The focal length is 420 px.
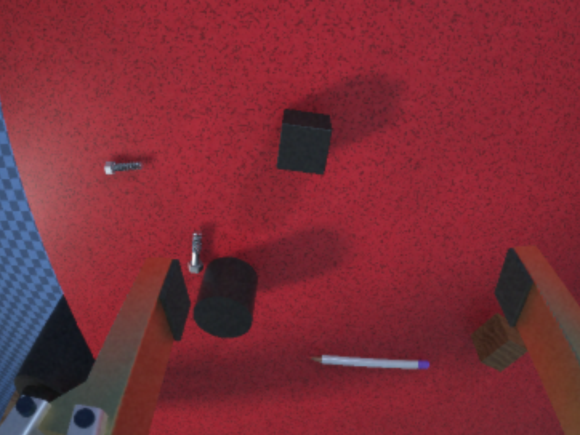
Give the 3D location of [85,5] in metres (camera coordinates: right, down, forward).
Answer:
(-0.119, -0.120, 0.199)

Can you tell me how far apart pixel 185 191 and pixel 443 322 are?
22.7 cm

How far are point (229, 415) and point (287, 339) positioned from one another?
0.144 m

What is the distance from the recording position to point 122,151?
24.8cm

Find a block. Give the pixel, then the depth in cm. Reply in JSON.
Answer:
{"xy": [499, 343], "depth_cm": 29.7}

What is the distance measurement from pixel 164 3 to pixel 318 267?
19.8cm

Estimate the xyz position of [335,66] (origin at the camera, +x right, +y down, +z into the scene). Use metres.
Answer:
(0.025, -0.083, 0.217)

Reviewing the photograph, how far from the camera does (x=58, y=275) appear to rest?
0.310 metres

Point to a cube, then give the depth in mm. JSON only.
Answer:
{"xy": [303, 141], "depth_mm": 214}

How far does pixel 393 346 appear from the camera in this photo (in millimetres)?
338

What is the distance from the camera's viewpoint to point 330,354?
1.128ft

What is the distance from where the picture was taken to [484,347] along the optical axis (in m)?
0.308

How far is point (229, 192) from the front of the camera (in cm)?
26.2

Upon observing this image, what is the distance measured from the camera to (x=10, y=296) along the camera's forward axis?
49.76 inches

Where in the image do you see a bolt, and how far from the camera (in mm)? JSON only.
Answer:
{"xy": [196, 253], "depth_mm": 280}

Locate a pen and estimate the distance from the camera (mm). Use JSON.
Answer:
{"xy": [370, 362], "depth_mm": 341}

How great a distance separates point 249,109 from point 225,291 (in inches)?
4.46

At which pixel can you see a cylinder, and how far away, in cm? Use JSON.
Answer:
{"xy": [226, 298], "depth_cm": 25.6}

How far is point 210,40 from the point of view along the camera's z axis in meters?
0.211
